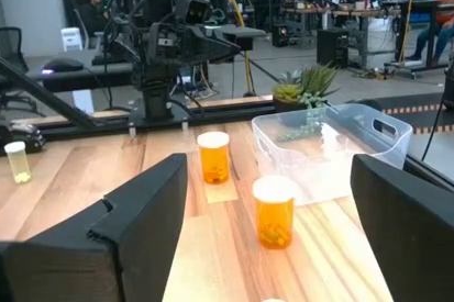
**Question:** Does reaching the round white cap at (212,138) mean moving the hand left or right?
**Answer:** left

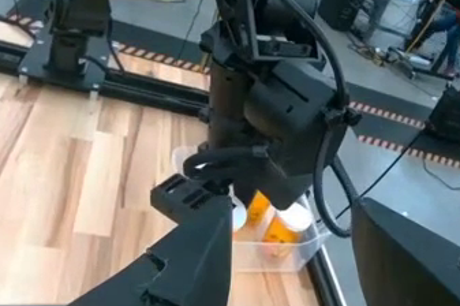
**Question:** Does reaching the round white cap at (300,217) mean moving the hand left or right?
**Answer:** right

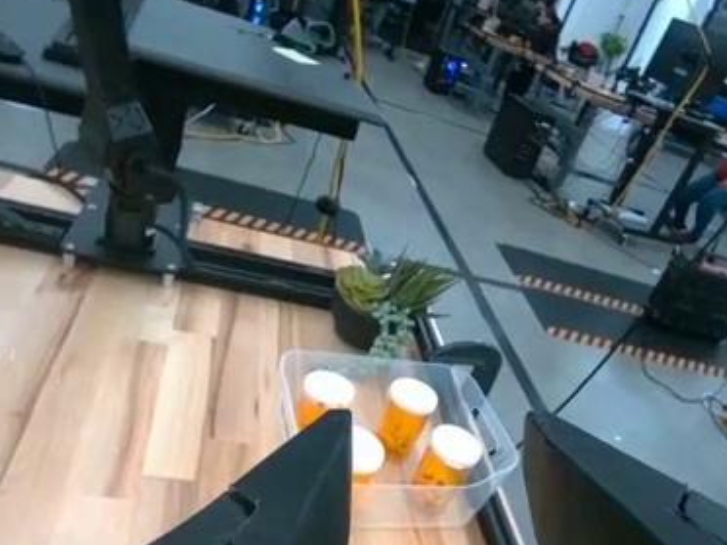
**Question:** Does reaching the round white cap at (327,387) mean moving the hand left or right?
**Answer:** left

